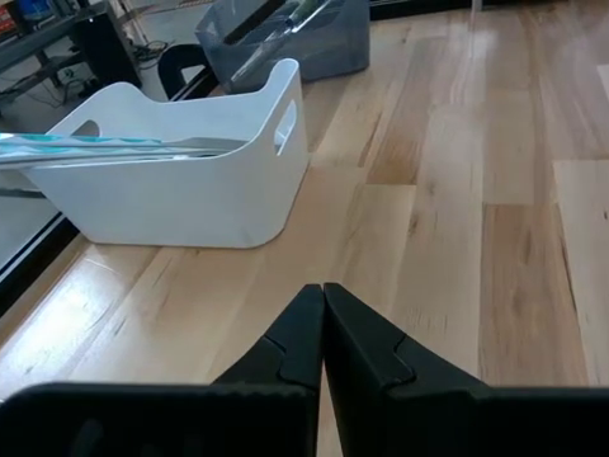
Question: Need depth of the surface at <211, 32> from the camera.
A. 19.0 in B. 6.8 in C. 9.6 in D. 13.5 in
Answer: A.

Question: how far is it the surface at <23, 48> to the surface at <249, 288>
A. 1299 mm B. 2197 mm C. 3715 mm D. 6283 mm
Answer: C.

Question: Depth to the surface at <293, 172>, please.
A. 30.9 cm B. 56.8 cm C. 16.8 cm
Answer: A.

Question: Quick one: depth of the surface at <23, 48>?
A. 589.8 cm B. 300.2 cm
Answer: B.

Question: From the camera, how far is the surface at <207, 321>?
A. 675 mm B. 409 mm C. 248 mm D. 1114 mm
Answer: C.

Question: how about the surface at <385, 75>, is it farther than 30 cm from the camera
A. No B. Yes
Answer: B.

